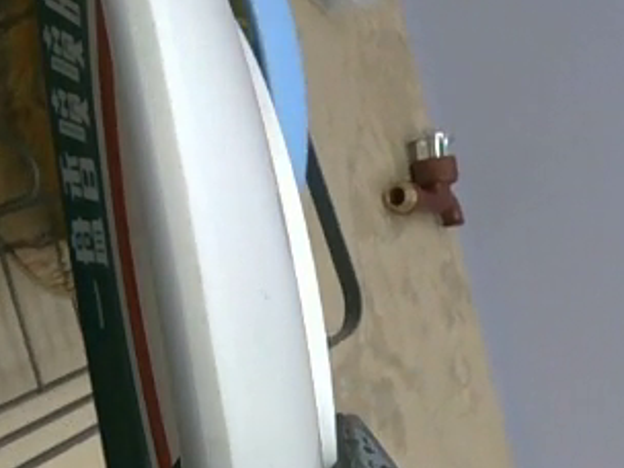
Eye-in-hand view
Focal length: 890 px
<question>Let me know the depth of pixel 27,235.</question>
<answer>0.401 m</answer>
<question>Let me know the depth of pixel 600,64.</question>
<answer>0.750 m</answer>
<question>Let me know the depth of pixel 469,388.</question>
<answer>0.774 m</answer>
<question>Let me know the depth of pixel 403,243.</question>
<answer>0.725 m</answer>
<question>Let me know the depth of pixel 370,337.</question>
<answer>0.657 m</answer>
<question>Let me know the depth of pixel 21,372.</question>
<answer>0.400 m</answer>
